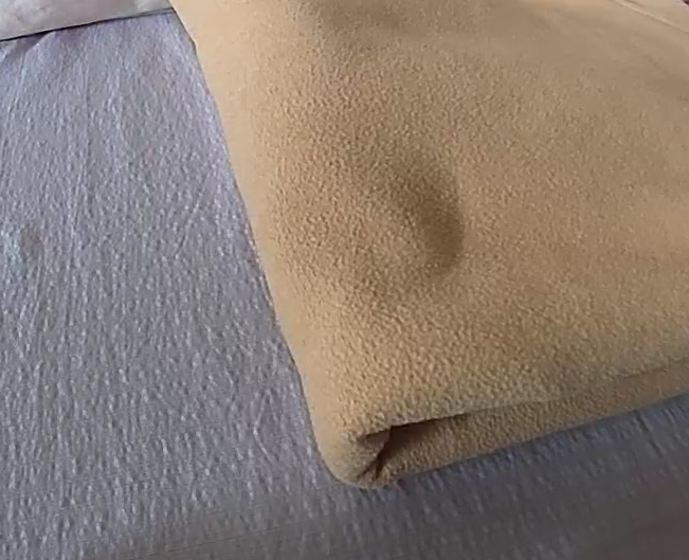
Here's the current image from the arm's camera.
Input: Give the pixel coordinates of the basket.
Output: not in this picture
Input: The spot at (124, 327) is it farther from camera than the spot at (52, 199)?
Output: no
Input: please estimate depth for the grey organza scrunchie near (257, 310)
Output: no grey organza scrunchie in view
Input: Which of these is closer to the viewer: the spot at (481, 383) or the spot at (267, 464)?
Output: the spot at (481, 383)
Input: Estimate how far from the lens the tan fleece garment near (523, 199) is.
Output: roughly 13.0 centimetres
